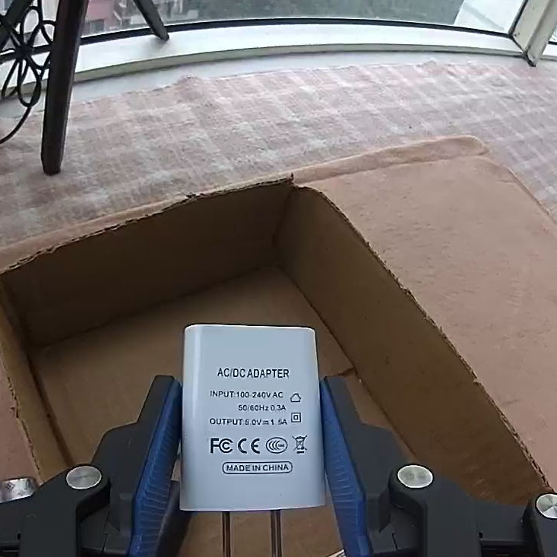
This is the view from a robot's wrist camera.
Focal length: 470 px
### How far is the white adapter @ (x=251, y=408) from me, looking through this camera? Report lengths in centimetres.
10.5

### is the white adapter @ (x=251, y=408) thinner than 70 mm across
Yes

